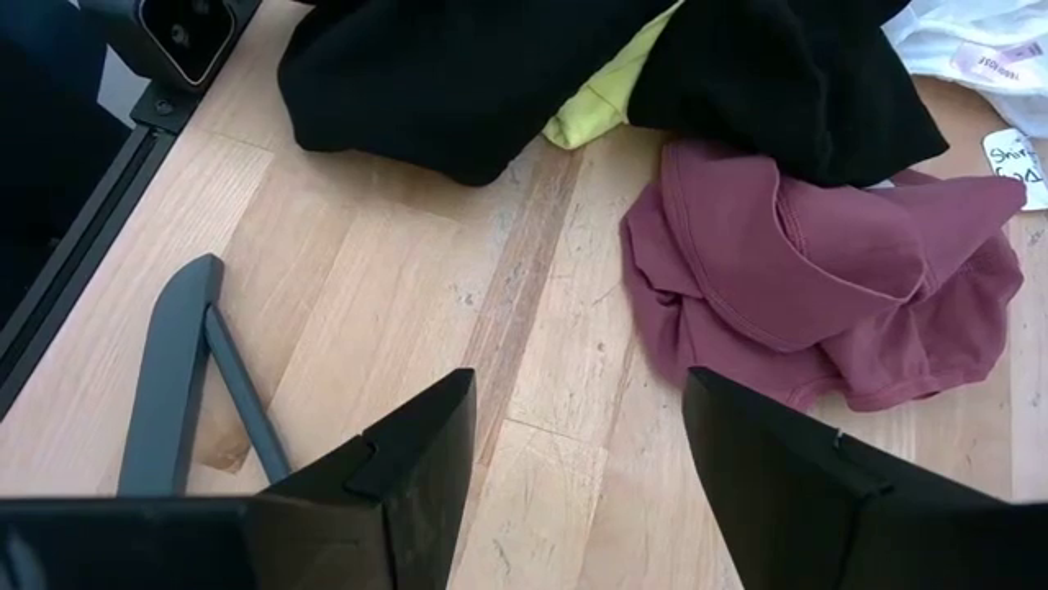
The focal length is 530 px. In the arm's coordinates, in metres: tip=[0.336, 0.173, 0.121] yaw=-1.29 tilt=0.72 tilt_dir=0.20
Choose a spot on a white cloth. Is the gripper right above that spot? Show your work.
White cloth: at (970, 41)
Spot straight below the gripper: (529, 443)
Offset right in the image ≈ 0.244 m
Offset up in the image ≈ 0.217 m
Image right, in the arm's axes = (cos(yaw), sin(yaw)) = (cos(-1.29), sin(-1.29)) = (0.277, -0.961)
Image up, in the arm's axes = (-sin(yaw), cos(yaw)) = (0.961, 0.277)
Move = offset right × image right + offset up × image up = 0.244 × (0.277, -0.961) + 0.217 × (0.961, 0.277) = (0.276, -0.174) m
Goal = tip + move = (0.336, 0.173) + (0.276, -0.174) = (0.612, -0.001) m
Length of the move = √(0.276² + (-0.174)²) = 0.326 m
Lined up (within 0.02 m)? 0.326 ≥ 0.02, so no
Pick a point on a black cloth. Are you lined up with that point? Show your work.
Black cloth: at (773, 74)
Spot straight below the gripper: (529, 443)
Offset right in the image ≈ 0.093 m
Offset up in the image ≈ 0.137 m
Image right, in the arm's axes = (cos(yaw), sin(yaw)) = (cos(-1.29), sin(-1.29)) = (0.277, -0.961)
Image up, in the arm's axes = (-sin(yaw), cos(yaw)) = (0.961, 0.277)
Move = offset right × image right + offset up × image up = 0.093 × (0.277, -0.961) + 0.137 × (0.961, 0.277) = (0.157, -0.051) m
Goal = tip + move = (0.336, 0.173) + (0.157, -0.051) = (0.493, 0.122) m
Length of the move = √(0.157² + (-0.051)²) = 0.165 m
Lined up (within 0.02 m)? 0.165 ≥ 0.02, so no
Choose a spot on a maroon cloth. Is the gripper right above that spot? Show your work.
Maroon cloth: at (813, 289)
Spot straight below the gripper: (529, 443)
Offset right in the image ≈ 0.101 m
Offset up in the image ≈ 0.051 m
Image right, in the arm's axes = (cos(yaw), sin(yaw)) = (cos(-1.29), sin(-1.29)) = (0.277, -0.961)
Image up, in the arm's axes = (-sin(yaw), cos(yaw)) = (0.961, 0.277)
Move = offset right × image right + offset up × image up = 0.101 × (0.277, -0.961) + 0.051 × (0.961, 0.277) = (0.077, -0.083) m
Goal = tip + move = (0.336, 0.173) + (0.077, -0.083) = (0.413, 0.090) m
Length of the move = √(0.077² + (-0.083)²) = 0.113 m
Lined up (within 0.02 m)? 0.113 ≥ 0.02, so no
